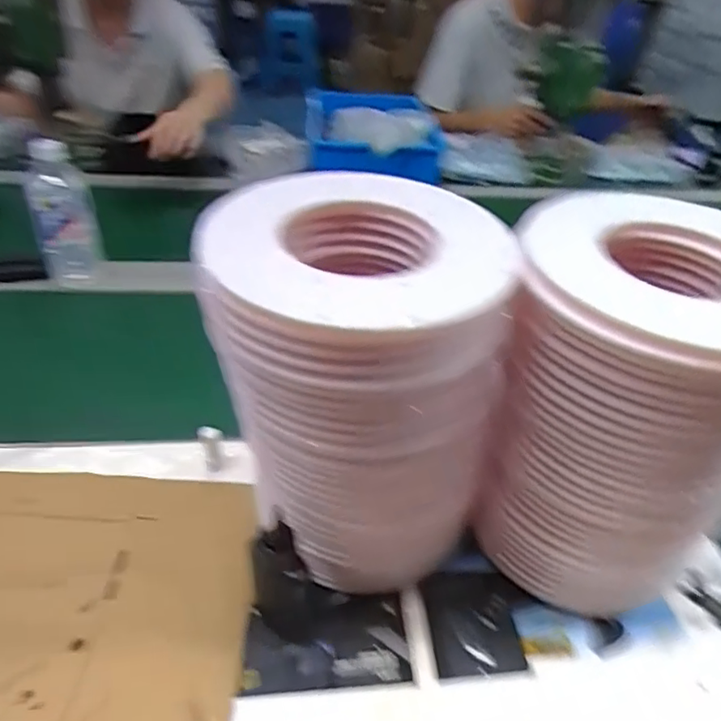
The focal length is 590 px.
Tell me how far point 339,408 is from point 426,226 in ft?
0.46

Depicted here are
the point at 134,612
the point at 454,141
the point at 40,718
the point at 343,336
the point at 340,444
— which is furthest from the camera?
the point at 454,141

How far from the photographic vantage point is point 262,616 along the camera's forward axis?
1.565 ft

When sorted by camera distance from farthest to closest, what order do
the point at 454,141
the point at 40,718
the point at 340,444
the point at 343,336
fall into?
the point at 454,141, the point at 40,718, the point at 340,444, the point at 343,336

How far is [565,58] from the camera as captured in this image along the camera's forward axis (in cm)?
118.0

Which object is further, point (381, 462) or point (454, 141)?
point (454, 141)

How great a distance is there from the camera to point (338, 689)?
0.44 metres

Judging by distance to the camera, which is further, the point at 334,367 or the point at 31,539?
the point at 31,539

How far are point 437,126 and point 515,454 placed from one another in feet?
3.51

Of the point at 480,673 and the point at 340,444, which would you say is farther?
the point at 480,673

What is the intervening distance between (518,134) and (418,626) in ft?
3.95

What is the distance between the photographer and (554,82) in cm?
123.6

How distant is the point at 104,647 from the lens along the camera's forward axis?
0.45m

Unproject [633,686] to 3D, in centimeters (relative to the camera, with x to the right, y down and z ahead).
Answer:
(21.4, 25.6, 46.1)

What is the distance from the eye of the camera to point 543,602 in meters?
0.50

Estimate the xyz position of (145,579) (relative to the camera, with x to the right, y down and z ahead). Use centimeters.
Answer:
(-17.8, 18.1, 48.6)

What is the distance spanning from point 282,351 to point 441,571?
310 mm

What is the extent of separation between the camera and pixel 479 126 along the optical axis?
1415 millimetres

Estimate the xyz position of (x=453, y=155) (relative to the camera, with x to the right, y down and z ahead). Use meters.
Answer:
(0.201, -0.442, 1.272)

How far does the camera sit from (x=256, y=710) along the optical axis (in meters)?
0.43

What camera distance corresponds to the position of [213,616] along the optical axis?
1.562 feet

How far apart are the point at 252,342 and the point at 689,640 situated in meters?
0.45

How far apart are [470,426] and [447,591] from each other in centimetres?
20.6
